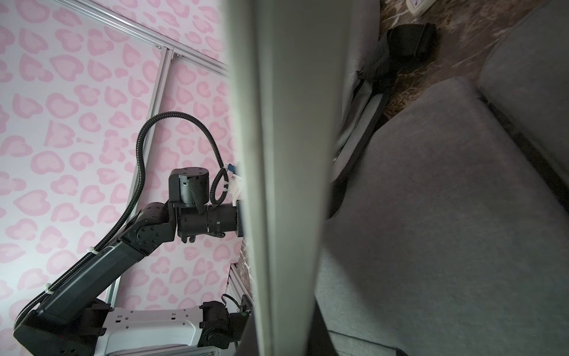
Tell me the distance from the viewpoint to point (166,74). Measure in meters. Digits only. 0.722
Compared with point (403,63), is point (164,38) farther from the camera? Yes
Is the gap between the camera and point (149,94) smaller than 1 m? Yes
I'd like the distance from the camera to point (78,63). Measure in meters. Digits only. 0.637
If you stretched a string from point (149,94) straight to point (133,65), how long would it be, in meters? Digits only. 0.098
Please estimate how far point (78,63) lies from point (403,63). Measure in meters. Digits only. 0.918
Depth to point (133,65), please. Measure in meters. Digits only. 0.697
